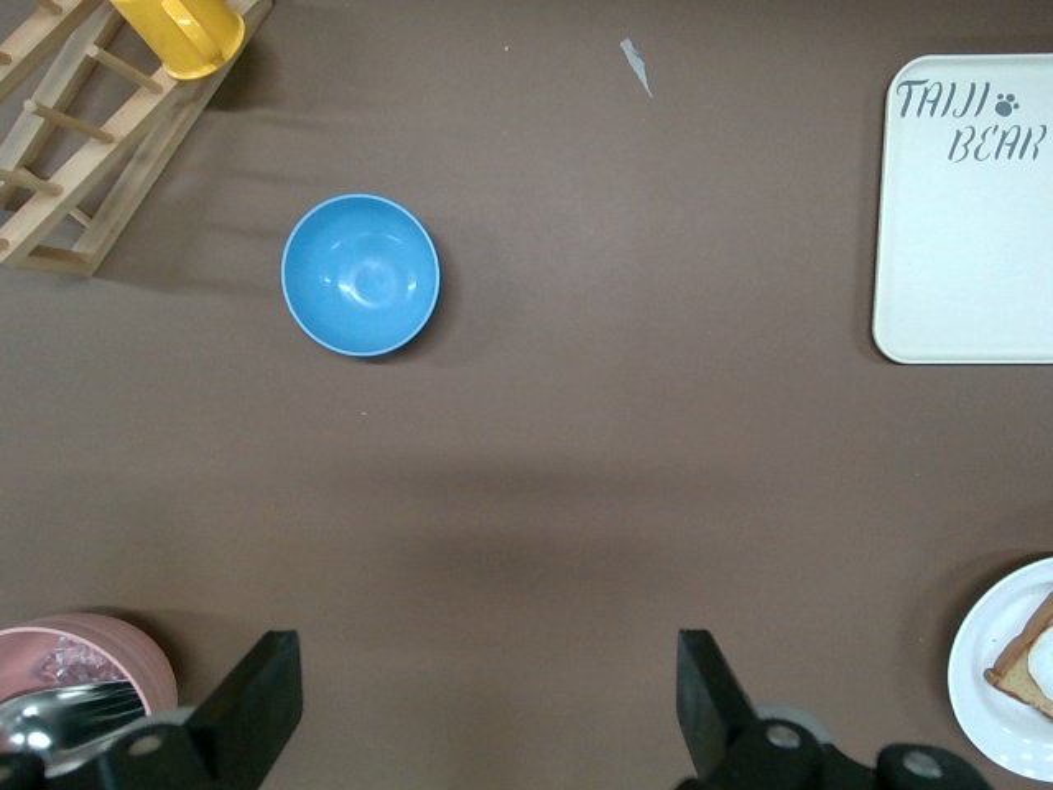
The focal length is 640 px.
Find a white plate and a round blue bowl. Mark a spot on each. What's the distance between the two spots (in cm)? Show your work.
White plate: pixel (963, 287), depth ≈ 57.2 cm
Round blue bowl: pixel (359, 262), depth ≈ 57.0 cm
Gap across the image ≈ 54.6 cm
Depth gap = 57.2 − 57.0 = 0.2 cm
Total distance = √(gap across the image² + depth gap²) = √(54.6² + 0.2²) = 54.6 cm
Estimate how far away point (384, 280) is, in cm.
57.5
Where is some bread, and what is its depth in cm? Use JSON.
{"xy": [1022, 673], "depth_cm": 58.9}
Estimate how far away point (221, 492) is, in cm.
61.4
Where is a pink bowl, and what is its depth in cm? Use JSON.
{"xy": [107, 634], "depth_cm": 57.1}
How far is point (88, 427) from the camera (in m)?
0.61
